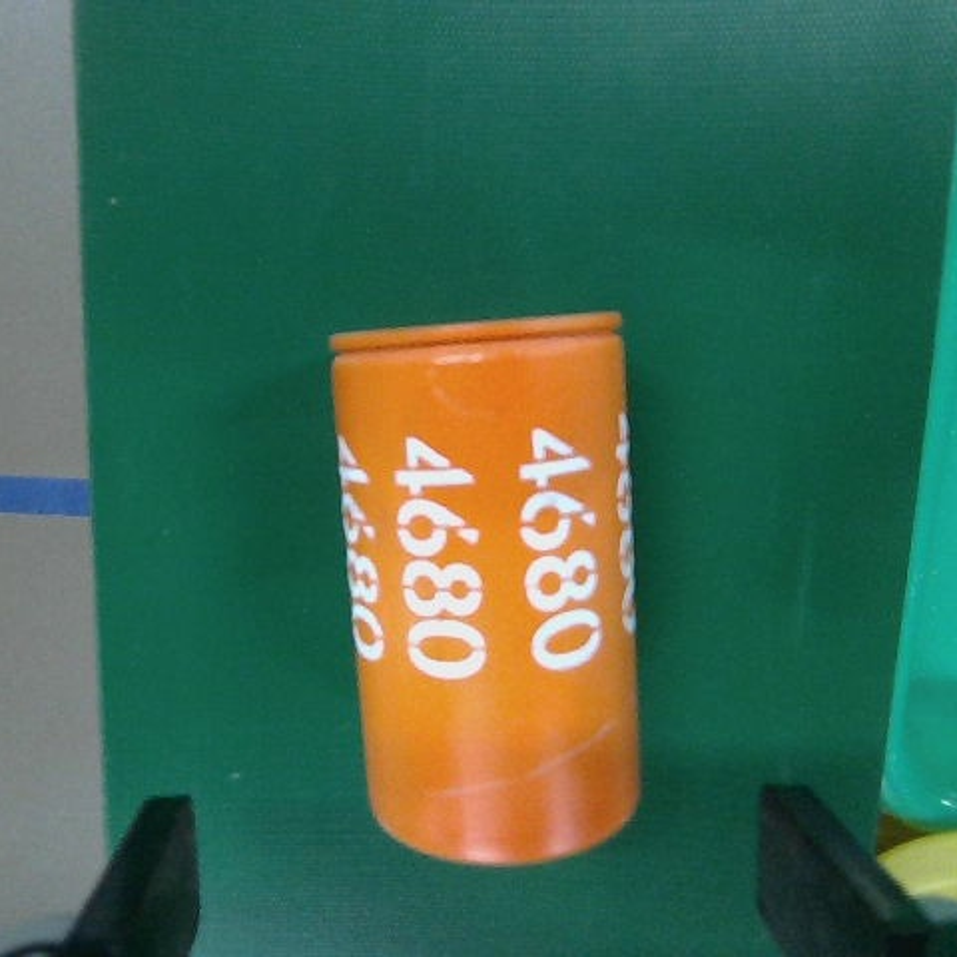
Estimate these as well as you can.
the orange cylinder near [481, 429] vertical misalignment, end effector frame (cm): up 6.7
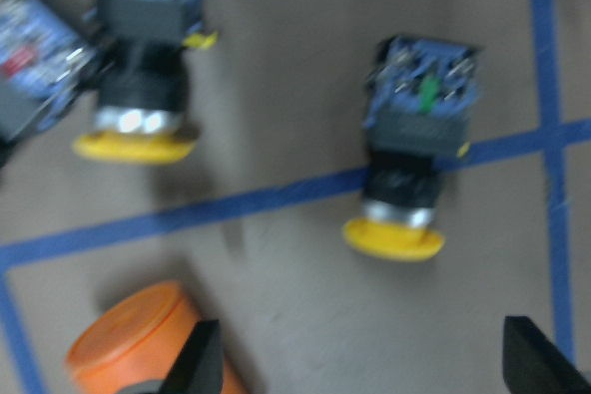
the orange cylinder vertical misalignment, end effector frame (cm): down 0.8
